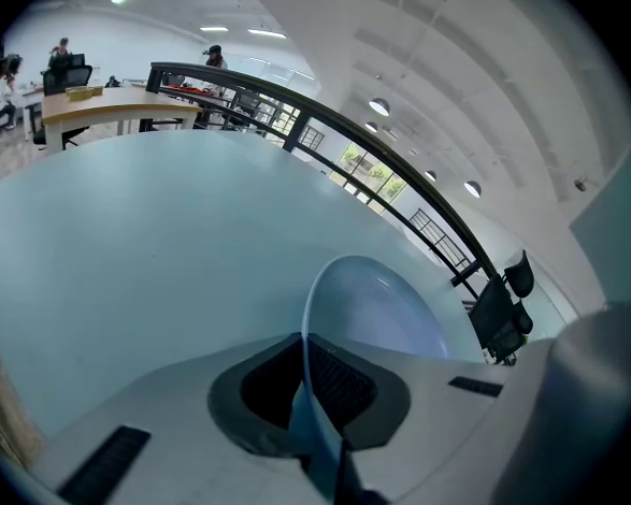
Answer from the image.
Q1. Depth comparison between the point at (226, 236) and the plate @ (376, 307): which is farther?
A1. The plate @ (376, 307)

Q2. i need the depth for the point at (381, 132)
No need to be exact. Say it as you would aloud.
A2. Five thousand eighteen millimetres

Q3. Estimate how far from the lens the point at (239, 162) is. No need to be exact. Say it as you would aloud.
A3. Two hundred ninety millimetres

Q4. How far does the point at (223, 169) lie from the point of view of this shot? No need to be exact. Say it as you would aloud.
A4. Two hundred thirty-eight millimetres

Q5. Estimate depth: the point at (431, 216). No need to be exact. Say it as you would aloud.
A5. Five thousand five hundred forty-nine millimetres

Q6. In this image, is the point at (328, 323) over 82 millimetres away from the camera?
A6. Yep

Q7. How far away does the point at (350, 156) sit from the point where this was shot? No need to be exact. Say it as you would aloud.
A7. Five thousand eight hundred sixty millimetres

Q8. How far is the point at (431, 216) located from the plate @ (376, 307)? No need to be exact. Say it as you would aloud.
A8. Seven thousand one hundred ten millimetres

